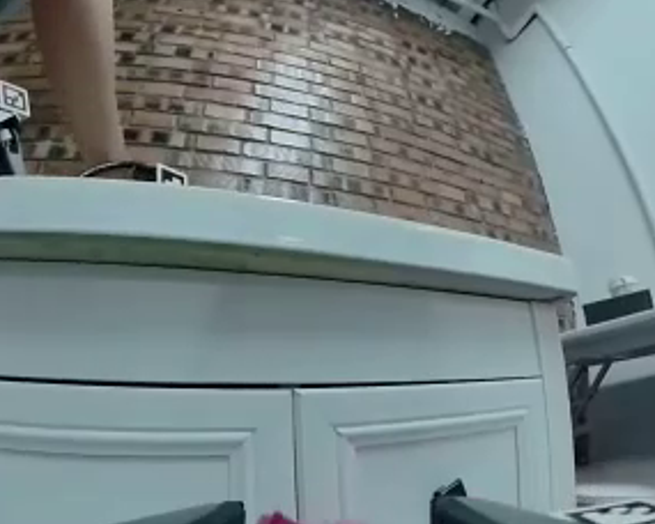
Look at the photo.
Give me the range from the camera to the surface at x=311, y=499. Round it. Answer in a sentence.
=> It's 23 cm away.
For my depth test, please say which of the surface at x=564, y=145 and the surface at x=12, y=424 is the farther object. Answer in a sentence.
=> The more distant is the surface at x=564, y=145.
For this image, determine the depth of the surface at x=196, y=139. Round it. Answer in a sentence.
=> The surface at x=196, y=139 sits about 89 cm away.
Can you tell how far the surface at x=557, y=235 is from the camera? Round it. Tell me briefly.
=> 126 cm, roughly.
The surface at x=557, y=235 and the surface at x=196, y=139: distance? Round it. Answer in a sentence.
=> I'd say 133 cm.
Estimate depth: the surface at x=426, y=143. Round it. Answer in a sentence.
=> I'd estimate 119 cm.
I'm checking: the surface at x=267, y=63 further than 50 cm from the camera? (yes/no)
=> yes
